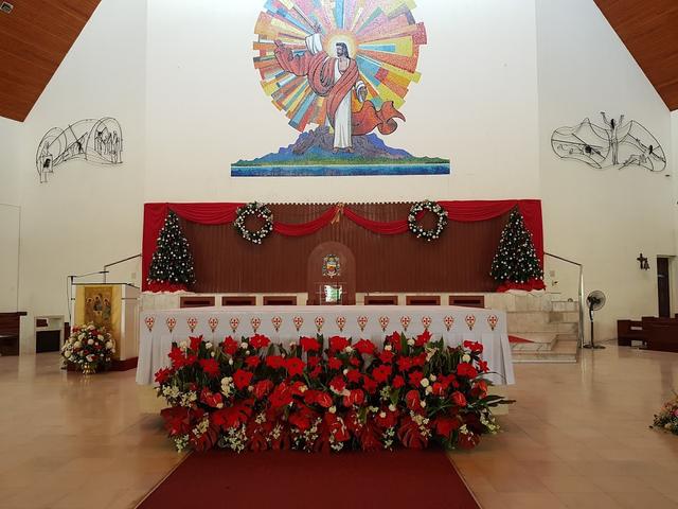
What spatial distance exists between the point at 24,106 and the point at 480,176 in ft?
35.5

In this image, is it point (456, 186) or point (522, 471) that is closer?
point (522, 471)

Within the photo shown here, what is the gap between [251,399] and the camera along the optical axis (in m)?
4.33

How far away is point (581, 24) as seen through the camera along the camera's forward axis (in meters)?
13.4

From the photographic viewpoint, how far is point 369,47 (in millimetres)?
13461

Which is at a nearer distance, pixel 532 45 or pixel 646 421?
pixel 646 421

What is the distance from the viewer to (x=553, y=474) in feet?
12.4

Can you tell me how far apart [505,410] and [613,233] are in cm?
967

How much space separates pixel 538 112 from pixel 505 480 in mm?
11239

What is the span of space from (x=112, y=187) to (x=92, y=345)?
5.97m

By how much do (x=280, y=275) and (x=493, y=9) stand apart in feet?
26.0

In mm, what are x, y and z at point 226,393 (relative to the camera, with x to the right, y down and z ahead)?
(-840, 1037, 4254)

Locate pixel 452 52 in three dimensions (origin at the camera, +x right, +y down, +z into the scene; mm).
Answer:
(2656, -4707, 13328)

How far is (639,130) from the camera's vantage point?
13.5m

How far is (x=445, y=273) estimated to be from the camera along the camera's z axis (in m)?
13.1

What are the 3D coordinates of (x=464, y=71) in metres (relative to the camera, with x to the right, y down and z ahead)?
(2.93, -4.26, 13.32)

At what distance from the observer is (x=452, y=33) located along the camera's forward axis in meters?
13.3

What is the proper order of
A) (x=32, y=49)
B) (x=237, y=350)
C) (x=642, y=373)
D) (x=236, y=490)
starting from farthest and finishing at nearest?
(x=32, y=49), (x=642, y=373), (x=237, y=350), (x=236, y=490)

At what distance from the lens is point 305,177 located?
527 inches

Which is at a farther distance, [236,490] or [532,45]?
[532,45]

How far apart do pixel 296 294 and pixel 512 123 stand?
6.35 m

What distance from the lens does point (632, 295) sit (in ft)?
43.9

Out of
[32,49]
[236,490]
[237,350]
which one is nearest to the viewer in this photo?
[236,490]
